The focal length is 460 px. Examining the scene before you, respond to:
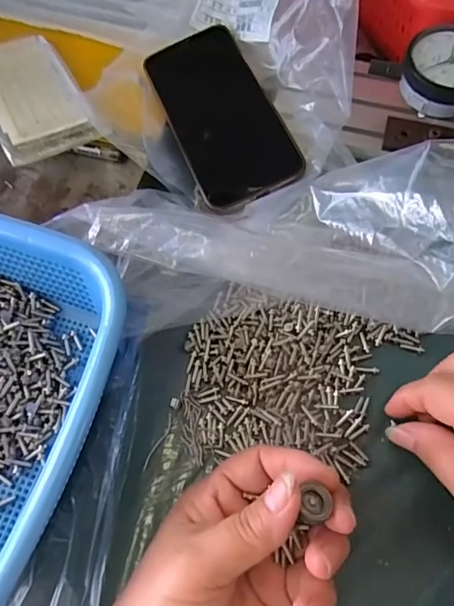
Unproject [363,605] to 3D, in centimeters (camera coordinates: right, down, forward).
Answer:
(7.4, 16.3, 24.9)

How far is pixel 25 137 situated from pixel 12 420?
0.195 meters

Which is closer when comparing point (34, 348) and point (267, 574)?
point (267, 574)

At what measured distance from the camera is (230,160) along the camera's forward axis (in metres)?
0.339

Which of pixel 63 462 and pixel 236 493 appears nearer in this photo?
pixel 63 462

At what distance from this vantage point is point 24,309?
308 millimetres

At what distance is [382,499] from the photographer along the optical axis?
0.270 meters

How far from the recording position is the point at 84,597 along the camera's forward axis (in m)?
0.249

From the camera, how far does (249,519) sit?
208 mm

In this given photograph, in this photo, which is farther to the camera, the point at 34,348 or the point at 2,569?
the point at 34,348

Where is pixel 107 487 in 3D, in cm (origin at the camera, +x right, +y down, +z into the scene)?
(-7.1, 10.9, 27.2)

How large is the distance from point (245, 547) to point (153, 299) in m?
0.155

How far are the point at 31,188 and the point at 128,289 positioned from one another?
4.64 inches

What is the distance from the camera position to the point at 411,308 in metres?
0.312

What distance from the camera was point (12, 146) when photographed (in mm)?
326

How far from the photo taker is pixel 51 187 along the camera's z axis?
1.116 ft

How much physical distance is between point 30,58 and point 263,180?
22.3 cm

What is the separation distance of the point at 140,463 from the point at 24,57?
13.24 inches

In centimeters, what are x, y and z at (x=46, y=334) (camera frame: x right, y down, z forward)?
(-11.9, 2.1, 30.3)

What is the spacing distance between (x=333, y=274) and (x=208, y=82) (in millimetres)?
183

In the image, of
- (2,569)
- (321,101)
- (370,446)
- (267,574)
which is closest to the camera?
(2,569)

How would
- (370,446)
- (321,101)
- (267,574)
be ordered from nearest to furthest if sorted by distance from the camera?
(267,574) < (370,446) < (321,101)

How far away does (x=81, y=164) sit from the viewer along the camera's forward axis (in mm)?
350
